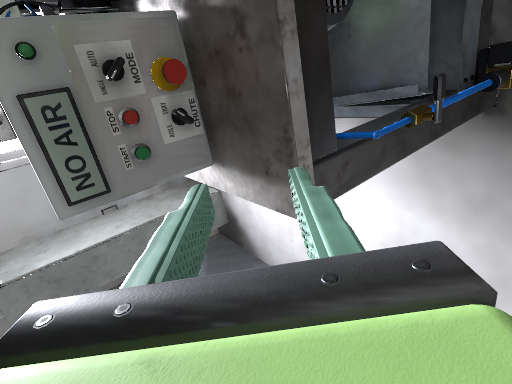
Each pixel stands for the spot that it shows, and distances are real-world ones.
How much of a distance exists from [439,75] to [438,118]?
0.065 meters

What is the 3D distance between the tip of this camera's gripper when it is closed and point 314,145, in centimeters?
25.8

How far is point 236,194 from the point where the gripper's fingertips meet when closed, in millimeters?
385

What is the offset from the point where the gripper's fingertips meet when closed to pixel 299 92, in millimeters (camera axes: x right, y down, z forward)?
(59, -129, 183)

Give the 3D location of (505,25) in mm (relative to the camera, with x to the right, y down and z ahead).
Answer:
(677, -452, 777)

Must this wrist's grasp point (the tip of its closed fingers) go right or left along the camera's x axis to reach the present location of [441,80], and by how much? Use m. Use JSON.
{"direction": "right", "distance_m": 0.283}

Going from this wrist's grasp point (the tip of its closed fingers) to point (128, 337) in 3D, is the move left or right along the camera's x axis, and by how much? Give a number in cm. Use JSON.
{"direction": "left", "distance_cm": 2.4}

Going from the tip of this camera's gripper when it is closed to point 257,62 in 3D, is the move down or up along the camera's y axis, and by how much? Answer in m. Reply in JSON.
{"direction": "up", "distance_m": 0.173}

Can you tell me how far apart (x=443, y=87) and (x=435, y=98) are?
0.019 meters

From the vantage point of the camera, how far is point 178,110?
473 millimetres

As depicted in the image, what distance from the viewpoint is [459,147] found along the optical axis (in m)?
0.971

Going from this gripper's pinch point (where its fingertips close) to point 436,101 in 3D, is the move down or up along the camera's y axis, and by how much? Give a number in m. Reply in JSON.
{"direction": "up", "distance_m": 0.142}

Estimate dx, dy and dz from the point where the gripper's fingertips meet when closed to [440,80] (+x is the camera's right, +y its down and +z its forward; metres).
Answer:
(0.282, -0.169, 0.247)

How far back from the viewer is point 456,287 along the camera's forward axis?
2.27 inches

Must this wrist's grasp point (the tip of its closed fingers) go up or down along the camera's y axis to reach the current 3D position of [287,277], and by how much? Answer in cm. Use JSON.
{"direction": "down", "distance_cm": 2.0}

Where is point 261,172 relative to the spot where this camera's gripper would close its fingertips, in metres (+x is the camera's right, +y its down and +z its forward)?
(0.012, -0.033, 0.284)

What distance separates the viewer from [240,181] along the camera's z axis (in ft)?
1.760

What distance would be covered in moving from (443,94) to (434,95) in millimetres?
14

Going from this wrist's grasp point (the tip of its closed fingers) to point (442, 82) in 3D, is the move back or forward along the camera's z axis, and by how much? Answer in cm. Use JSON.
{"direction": "forward", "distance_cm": 24.9}

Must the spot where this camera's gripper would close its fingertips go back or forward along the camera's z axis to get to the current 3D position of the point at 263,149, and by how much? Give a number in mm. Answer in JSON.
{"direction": "forward", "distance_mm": 256}
